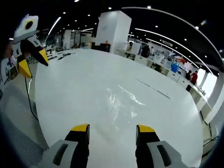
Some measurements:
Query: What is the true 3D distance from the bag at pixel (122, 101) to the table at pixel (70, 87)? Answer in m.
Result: Roughly 0.249 m
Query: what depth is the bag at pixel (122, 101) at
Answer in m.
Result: Roughly 0.302 m
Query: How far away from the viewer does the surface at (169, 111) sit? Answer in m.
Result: Roughly 0.293 m
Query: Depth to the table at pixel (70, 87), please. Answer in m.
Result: Roughly 0.310 m
